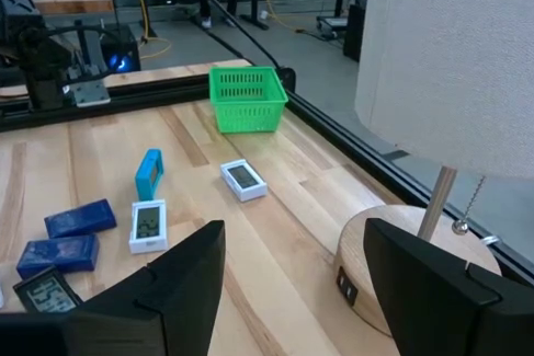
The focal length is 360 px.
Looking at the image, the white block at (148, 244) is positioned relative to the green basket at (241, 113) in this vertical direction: down.
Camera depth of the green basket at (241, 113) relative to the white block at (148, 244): farther.
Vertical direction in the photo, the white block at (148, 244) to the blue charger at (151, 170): up.
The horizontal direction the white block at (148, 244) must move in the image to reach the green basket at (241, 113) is right.
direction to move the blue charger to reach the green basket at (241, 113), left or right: right
